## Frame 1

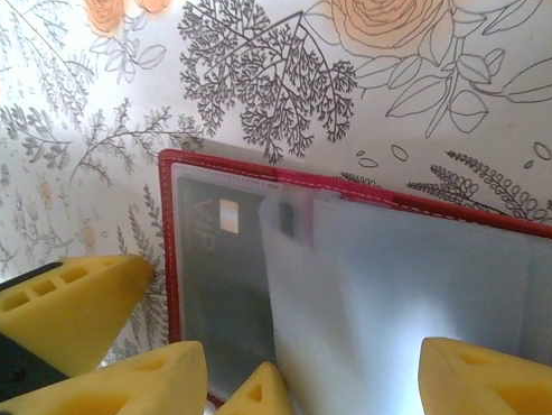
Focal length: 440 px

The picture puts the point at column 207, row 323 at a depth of 17 centimetres.
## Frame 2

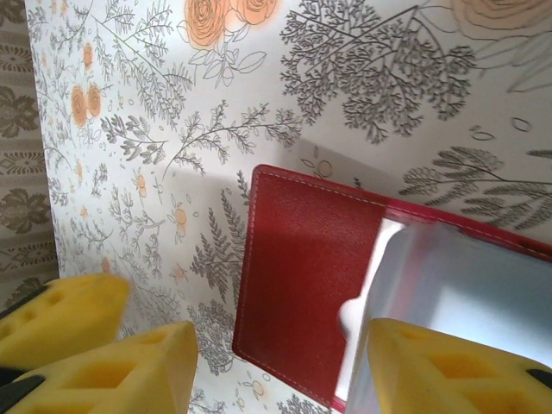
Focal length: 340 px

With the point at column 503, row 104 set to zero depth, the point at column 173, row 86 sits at 12 centimetres.
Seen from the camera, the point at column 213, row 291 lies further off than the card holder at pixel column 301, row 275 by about 7 centimetres.
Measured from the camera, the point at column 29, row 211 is 50 centimetres away.
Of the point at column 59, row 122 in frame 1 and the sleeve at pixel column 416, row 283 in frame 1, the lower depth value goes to the sleeve at pixel column 416, row 283 in frame 1.
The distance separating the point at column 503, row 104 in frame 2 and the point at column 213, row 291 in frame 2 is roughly 19 centimetres.
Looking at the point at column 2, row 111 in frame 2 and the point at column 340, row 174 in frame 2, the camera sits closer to the point at column 340, row 174 in frame 2.
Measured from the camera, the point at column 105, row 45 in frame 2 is 27 centimetres away.
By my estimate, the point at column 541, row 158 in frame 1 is 9 centimetres from the camera.
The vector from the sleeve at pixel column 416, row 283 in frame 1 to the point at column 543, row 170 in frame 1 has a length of 4 centimetres.
